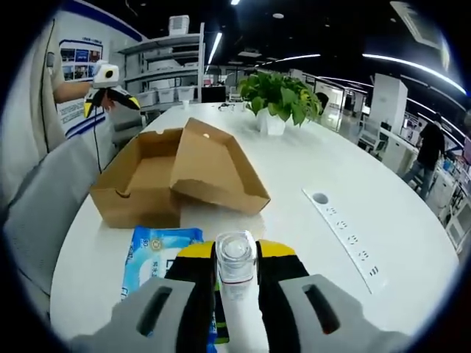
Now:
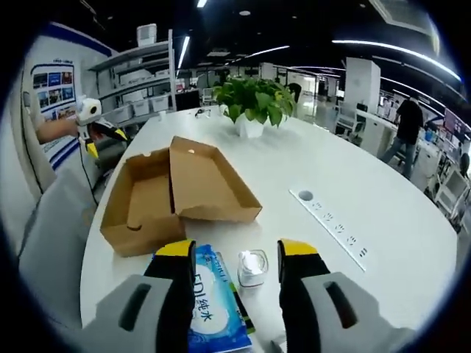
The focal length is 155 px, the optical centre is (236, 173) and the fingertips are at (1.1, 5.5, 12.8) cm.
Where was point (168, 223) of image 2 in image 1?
[159, 196]
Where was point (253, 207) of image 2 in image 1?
[258, 196]
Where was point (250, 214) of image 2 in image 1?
[255, 205]
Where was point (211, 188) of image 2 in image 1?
[218, 172]
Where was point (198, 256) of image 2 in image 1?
[183, 239]
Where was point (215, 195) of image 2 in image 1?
[220, 179]
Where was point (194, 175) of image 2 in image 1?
[203, 156]
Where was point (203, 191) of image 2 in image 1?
[208, 172]
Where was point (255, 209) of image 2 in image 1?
[261, 200]
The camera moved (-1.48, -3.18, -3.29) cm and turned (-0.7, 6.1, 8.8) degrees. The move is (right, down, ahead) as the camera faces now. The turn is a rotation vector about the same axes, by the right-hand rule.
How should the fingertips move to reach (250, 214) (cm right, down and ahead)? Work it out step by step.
Match in image 1: (255, 205)
Lens distortion: too large to triangulate
Estimated depth: about 28.5 cm
Right of the camera: about 2.7 cm
Down from the camera: about 7.7 cm
From the fingertips = (right, down, depth) - fingertips = (2.7, 7.7, 28.5) - (1.1, 5.5, 12.8) = (1.6, 2.2, 15.7) cm
Between the fingers? no
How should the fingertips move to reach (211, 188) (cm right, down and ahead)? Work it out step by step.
Match in image 1: (218, 172)
Lens distortion: small
Without the rotation = (218, 172) rotated by (0.7, -6.1, -8.8) degrees = (201, 174)
Disparity in y = 174 - 188 = -14 px
Pixels from centre = 174 - 173 = 1 px
Depth = (focal length * move down - pixels from centre * move ahead) / disparity = (155 * (-3.18) - 1 * (-3.29)) / (-14) = (-492.9 - (-3.29)) / (-14) = -489.61 / (-14) = 35.0 cm
Right of the camera = (x - centre x) * depth / focal length = (211 - 236) * 35.0 / 155 = -5.6 cm
Down from the camera = (y - centre y) * depth / focal length = (188 - 173) * 35.0 / 155 = 3.4 cm
From the fingertips = (right, down, depth) - fingertips = (-5.6, 3.4, 35.0) - (1.1, 5.5, 12.8) = (-6.7, -2.1, 22.2) cm
Between the fingers? no
